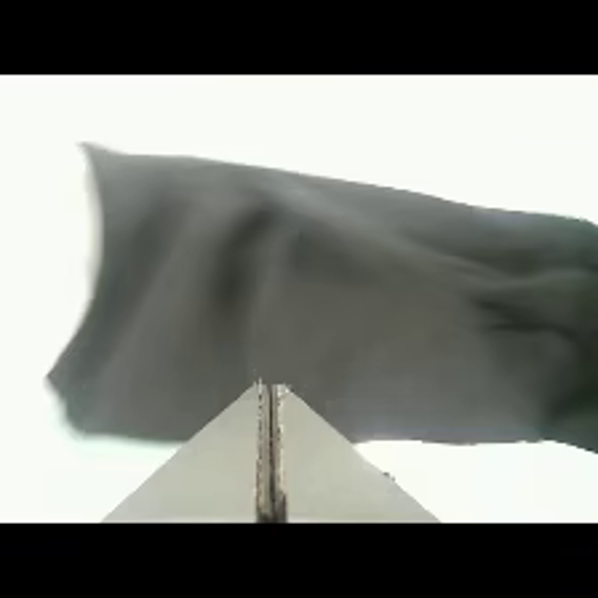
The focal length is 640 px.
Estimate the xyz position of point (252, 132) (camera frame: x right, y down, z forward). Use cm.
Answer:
(-1.4, -9.4, 33.9)

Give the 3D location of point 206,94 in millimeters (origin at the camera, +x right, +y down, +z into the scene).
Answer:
(-36, -109, 324)

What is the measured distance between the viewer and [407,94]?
37.5 centimetres

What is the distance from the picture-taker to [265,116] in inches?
13.40

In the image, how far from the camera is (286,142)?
1.146 feet

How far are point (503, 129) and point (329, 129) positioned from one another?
0.128m

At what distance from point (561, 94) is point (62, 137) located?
32.1 centimetres

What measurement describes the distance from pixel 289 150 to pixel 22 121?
136 millimetres

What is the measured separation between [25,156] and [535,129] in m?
0.316

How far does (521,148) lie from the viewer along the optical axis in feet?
1.380

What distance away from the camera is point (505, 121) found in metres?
0.411

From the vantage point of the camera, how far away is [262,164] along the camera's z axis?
34.7 centimetres

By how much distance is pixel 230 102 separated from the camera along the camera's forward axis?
1.084ft

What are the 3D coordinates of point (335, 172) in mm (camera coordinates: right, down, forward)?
(32, -78, 366)

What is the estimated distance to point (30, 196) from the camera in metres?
0.301

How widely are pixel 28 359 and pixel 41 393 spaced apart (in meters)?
0.020

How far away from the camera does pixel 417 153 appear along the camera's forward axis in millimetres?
387

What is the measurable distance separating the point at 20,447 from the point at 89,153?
153mm
